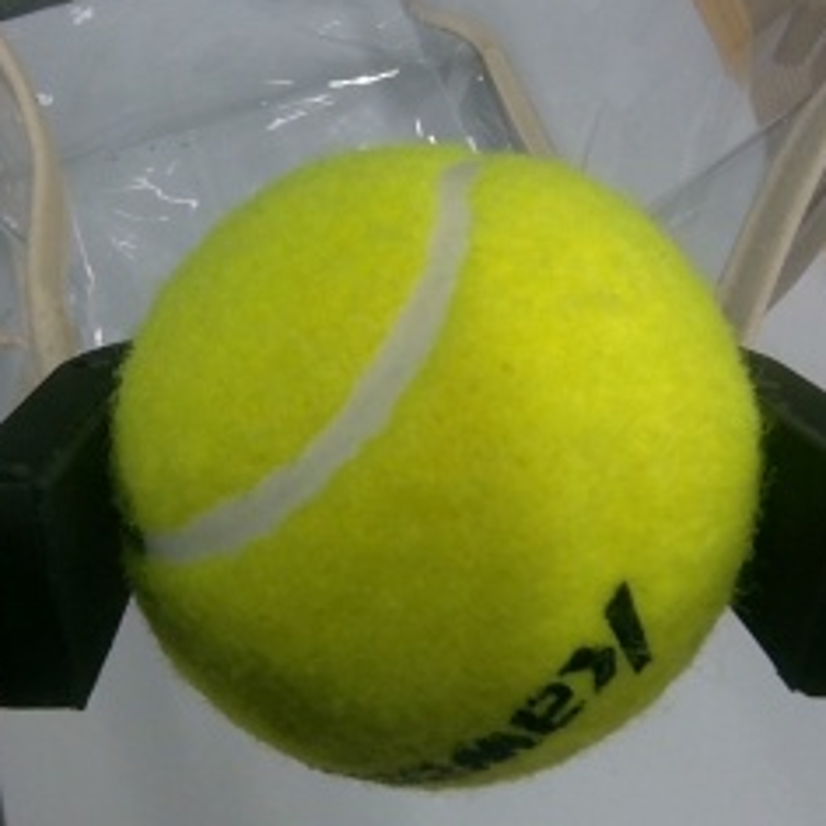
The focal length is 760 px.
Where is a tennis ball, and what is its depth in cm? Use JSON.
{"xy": [439, 460], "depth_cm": 6.3}
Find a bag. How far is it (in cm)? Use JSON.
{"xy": [194, 106], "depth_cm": 36.2}
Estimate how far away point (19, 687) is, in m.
0.078
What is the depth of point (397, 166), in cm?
7.7
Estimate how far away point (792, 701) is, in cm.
29.7
